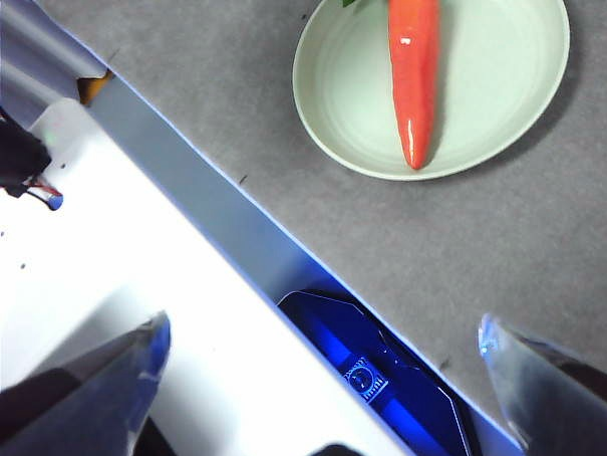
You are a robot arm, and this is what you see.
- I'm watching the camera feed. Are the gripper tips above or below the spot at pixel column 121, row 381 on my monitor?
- In the picture, the gripper tips are above the spot at pixel column 121, row 381.
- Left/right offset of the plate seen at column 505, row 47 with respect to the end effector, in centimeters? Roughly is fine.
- My estimate is 13 centimeters right.
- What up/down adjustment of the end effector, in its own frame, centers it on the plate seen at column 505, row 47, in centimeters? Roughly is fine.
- Shift 8 centimeters up.
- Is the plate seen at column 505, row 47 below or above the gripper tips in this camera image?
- The plate seen at column 505, row 47 appears above the gripper tips in the camera image.
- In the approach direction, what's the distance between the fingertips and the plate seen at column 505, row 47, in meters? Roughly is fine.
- It's 0.25 meters.
